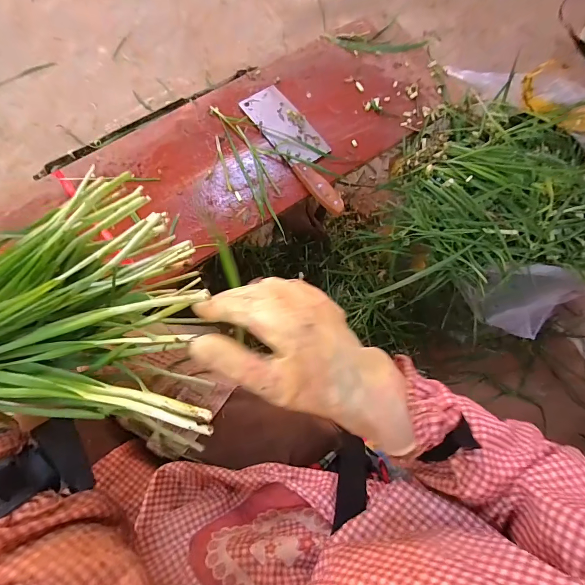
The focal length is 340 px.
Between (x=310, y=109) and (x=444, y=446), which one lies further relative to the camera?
(x=310, y=109)

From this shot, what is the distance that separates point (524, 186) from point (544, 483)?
0.557 m

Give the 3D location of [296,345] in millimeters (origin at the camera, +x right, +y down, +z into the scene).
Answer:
(3, 36, 226)

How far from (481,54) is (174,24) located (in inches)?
42.75

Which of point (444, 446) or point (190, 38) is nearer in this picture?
point (444, 446)

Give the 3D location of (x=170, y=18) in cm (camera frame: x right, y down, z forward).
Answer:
(-43.2, -96.7, 118.5)

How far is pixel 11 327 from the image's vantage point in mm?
275

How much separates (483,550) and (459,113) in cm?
67.1

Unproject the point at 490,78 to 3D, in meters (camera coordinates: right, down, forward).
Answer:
(0.385, -0.416, 0.654)

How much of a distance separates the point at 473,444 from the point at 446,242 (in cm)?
41.2

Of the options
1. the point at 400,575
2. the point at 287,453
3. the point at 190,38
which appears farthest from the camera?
the point at 190,38

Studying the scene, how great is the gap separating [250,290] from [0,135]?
1262mm

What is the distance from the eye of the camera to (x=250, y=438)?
40.0 centimetres

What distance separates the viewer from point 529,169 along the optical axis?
600 mm

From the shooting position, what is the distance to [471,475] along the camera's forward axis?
0.894 ft

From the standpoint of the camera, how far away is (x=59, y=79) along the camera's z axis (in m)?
1.094

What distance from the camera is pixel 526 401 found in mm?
851

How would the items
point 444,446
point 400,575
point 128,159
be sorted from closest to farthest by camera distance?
point 400,575 → point 444,446 → point 128,159

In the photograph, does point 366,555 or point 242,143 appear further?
point 242,143

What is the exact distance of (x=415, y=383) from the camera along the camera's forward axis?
26.6cm

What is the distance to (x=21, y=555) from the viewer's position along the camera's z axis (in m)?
0.214

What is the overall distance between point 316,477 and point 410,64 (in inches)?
29.08

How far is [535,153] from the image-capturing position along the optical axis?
671 millimetres
